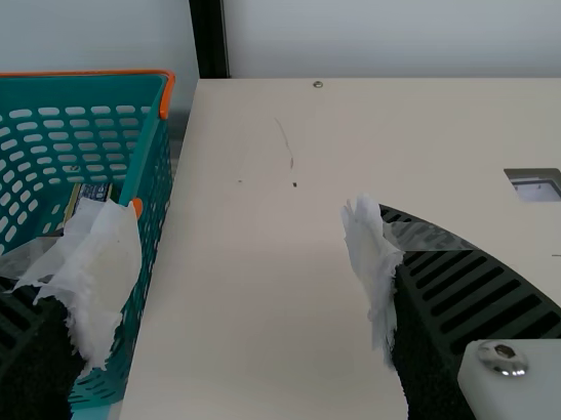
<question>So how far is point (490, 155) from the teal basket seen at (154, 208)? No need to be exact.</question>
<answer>37 cm</answer>
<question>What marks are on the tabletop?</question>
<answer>A thin scratch and small dark specks</answer>
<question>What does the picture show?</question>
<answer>A gripper with two dark fingers, tipped with torn white material, is over a pale tabletop beside a teal plastic basket.</answer>
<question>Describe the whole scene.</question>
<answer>Two dark gripper fingers with ragged white material on their tips reach in over a mostly bare, pale tabletop. A teal plastic basket with an orange rim stands on the left with something partly visible inside. Behind the table is a plain light wall with a dark vertical post.</answer>
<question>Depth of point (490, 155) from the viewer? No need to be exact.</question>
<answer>46 cm</answer>
